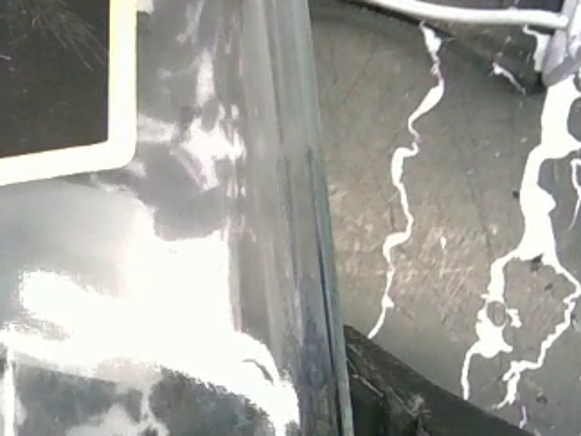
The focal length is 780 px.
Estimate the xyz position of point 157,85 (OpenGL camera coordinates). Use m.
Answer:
(-0.020, 0.019, -0.114)

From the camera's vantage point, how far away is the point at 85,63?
0.371 feet

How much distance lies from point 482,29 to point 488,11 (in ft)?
0.041

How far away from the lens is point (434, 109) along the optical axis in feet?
0.746

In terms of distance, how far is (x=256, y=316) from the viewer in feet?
0.345

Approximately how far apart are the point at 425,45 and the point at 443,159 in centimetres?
3.3

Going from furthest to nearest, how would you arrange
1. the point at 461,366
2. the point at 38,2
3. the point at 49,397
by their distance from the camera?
1. the point at 461,366
2. the point at 38,2
3. the point at 49,397

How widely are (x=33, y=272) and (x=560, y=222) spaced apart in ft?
0.535

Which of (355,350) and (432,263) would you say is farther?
(432,263)

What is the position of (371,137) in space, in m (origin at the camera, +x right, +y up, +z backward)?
(0.022, 0.022, -0.226)

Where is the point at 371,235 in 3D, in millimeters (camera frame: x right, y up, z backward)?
(22, -5, -223)

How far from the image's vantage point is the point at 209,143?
11.2 cm

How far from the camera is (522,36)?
230mm

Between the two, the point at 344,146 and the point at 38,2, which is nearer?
the point at 38,2

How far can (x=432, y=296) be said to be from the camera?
0.726 feet

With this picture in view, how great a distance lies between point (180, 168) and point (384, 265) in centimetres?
12.1

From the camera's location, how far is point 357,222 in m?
0.223

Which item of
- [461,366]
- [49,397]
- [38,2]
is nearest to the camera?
[49,397]

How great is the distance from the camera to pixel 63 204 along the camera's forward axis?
0.105 metres

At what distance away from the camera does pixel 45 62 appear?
0.369 feet

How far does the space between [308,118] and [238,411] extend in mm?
50

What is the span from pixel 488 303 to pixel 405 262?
0.025 metres
